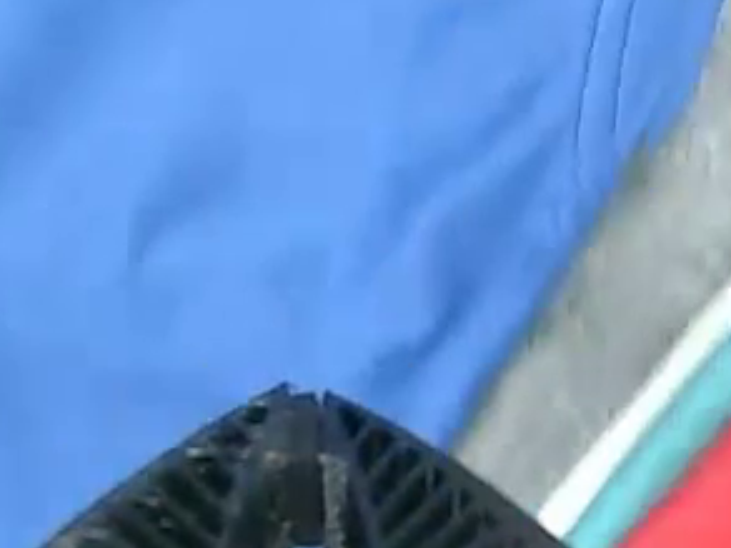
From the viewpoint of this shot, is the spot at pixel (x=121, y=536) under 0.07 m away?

no

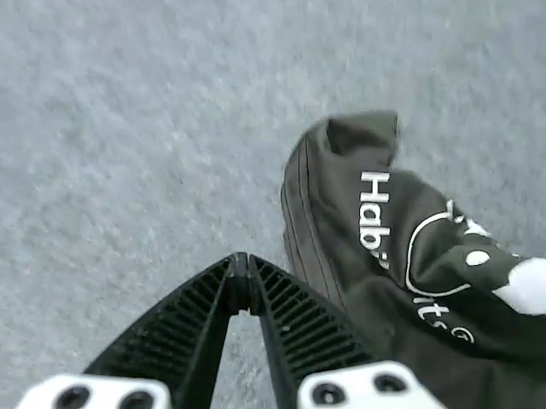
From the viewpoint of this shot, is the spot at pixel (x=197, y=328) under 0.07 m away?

no

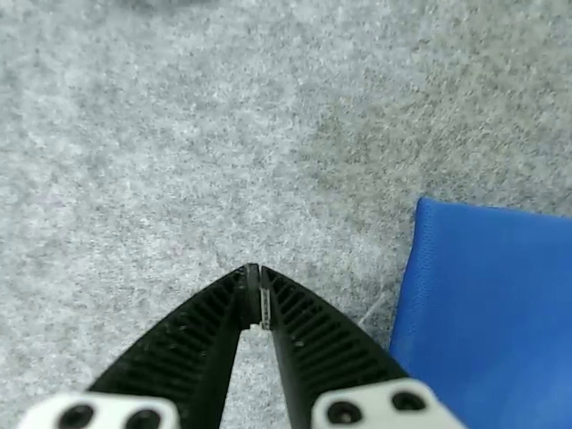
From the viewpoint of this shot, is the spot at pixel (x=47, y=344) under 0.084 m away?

no

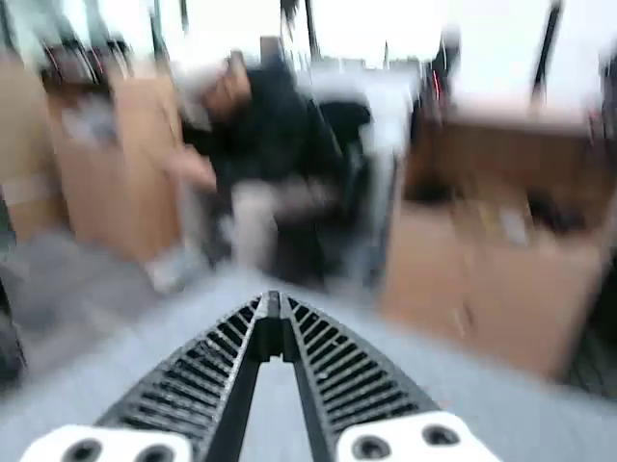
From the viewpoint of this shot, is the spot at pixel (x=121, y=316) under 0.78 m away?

no

